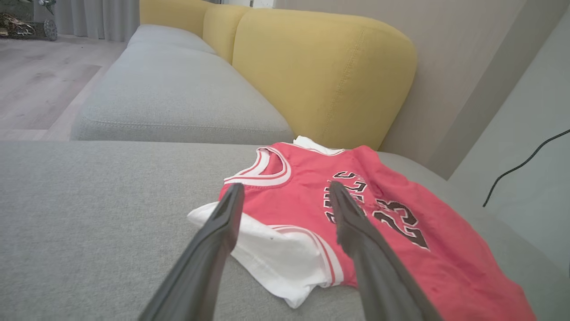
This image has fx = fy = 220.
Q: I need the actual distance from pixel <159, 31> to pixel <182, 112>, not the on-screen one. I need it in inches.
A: They're about 65.3 inches apart.
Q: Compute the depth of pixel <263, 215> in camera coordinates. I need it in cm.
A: I'd say 25.4 centimeters.
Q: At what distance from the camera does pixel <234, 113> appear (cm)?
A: It's roughly 60.5 centimeters from the lens.
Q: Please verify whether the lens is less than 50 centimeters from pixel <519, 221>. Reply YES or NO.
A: NO
